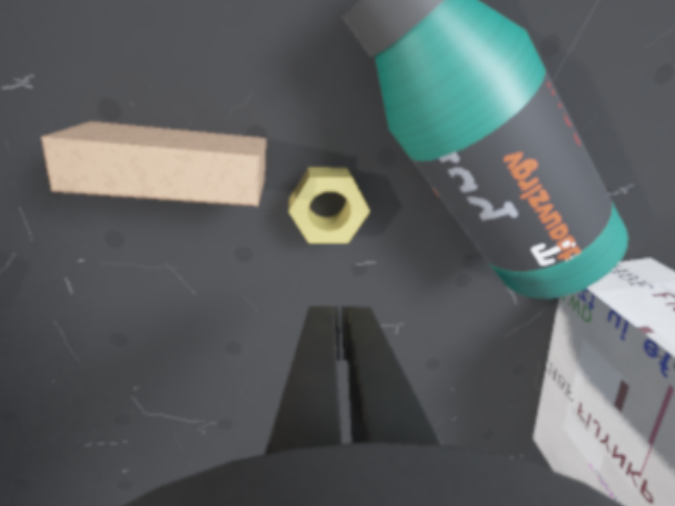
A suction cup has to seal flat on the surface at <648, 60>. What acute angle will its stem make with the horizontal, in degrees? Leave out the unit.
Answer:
90
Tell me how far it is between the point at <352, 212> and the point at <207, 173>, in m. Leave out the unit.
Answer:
0.05
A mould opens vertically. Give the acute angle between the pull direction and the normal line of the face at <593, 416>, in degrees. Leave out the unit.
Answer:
90
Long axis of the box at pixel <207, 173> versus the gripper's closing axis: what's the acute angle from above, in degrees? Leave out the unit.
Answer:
5
